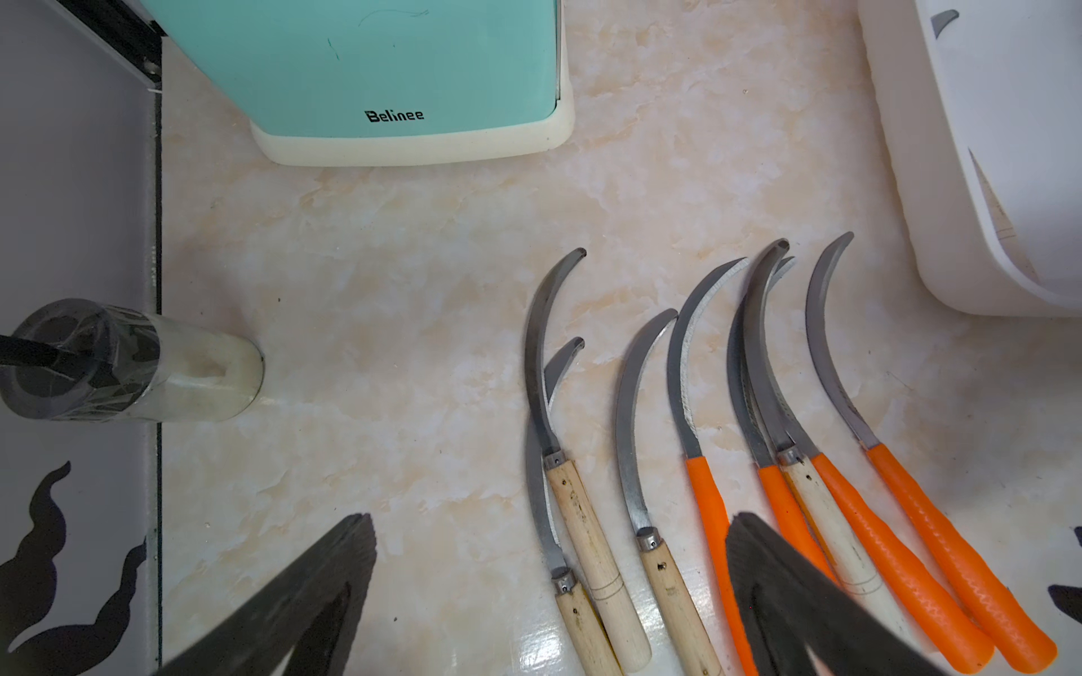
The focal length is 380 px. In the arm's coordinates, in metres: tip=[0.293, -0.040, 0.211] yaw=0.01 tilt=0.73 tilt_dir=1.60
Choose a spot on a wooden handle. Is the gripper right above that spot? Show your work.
Wooden handle: pixel (610, 595)
Spot straight below the gripper: (551, 468)
Gap right in the image ≈ 0.038 m
Gap up in the image ≈ -0.074 m
Image right, in the arm's axes = (cos(yaw), sin(yaw)) = (cos(0.01), sin(0.01)) = (1.000, 0.010)
Image up, in the arm's axes = (-sin(yaw), cos(yaw)) = (-0.010, 1.000)
Move = gap right * image right + gap up * image up = 0.038 * (1.000, 0.010) + (-0.074) * (-0.010, 1.000) = (0.039, -0.074) m
Goal = tip + move = (0.293, -0.040) + (0.039, -0.074) = (0.332, -0.114) m
Distance to move = sqrt(0.039^2 + (-0.074)^2) = 0.084 m
Lined up (within 0.02 m)? 0.084 >= 0.02, so no
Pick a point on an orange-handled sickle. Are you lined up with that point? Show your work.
Orange-handled sickle: pixel (708, 496)
Spot straight below the gripper: (551, 468)
Gap right in the image ≈ 0.114 m
Gap up in the image ≈ -0.020 m
Image right, in the arm's axes = (cos(yaw), sin(yaw)) = (cos(0.01), sin(0.01)) = (1.000, 0.010)
Image up, in the arm's axes = (-sin(yaw), cos(yaw)) = (-0.010, 1.000)
Move = gap right * image right + gap up * image up = 0.114 * (1.000, 0.010) + (-0.020) * (-0.010, 1.000) = (0.114, -0.019) m
Goal = tip + move = (0.293, -0.040) + (0.114, -0.019) = (0.407, -0.059) m
Distance to move = sqrt(0.114^2 + (-0.019)^2) = 0.116 m
Lined up (within 0.02 m)? 0.116 >= 0.02, so no
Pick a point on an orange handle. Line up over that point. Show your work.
Orange handle: pixel (963, 644)
Spot straight below the gripper: (551, 468)
Gap right in the image ≈ 0.269 m
Gap up in the image ≈ -0.105 m
Image right, in the arm's axes = (cos(yaw), sin(yaw)) = (cos(0.01), sin(0.01)) = (1.000, 0.010)
Image up, in the arm's axes = (-sin(yaw), cos(yaw)) = (-0.010, 1.000)
Move = gap right * image right + gap up * image up = 0.269 * (1.000, 0.010) + (-0.105) * (-0.010, 1.000) = (0.270, -0.102) m
Goal = tip + move = (0.293, -0.040) + (0.270, -0.102) = (0.563, -0.142) m
Distance to move = sqrt(0.270^2 + (-0.102)^2) = 0.289 m
Lined up before moving (within 0.02 m)? 0.289 >= 0.02, so no
